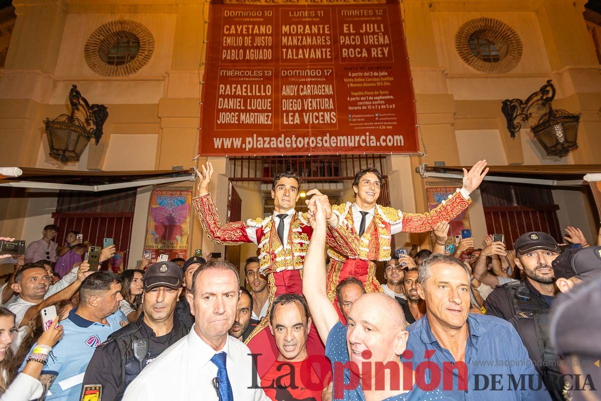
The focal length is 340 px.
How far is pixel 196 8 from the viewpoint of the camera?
7.78 m

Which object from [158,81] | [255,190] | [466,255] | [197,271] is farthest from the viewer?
[255,190]

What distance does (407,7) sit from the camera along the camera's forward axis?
781 centimetres

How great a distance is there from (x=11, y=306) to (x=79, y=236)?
4082 millimetres

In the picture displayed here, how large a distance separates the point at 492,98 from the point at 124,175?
740cm

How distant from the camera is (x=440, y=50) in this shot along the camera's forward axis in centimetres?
763

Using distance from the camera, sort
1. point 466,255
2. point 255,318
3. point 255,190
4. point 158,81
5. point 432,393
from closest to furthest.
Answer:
point 432,393 → point 255,318 → point 466,255 → point 158,81 → point 255,190

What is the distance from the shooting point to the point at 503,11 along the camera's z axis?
312 inches

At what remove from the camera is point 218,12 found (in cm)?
667

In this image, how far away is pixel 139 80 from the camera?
7410 millimetres

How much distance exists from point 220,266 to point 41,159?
7.18 m

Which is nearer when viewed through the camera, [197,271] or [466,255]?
[197,271]

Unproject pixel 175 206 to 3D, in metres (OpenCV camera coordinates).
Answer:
(-2.43, 0.12, 6.54)

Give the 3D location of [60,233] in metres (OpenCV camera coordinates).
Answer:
(-4.96, 0.68, 7.00)

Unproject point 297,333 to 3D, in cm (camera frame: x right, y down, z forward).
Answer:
(-2, 89, 225)

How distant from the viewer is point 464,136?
716 centimetres

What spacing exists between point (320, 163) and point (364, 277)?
23.7 feet

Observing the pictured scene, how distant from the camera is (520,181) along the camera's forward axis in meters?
5.67

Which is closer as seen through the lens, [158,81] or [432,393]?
[432,393]

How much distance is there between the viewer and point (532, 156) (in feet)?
22.8

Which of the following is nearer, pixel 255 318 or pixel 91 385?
pixel 91 385

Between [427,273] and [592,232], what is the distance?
6813 mm

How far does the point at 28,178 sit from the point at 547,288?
5.84m
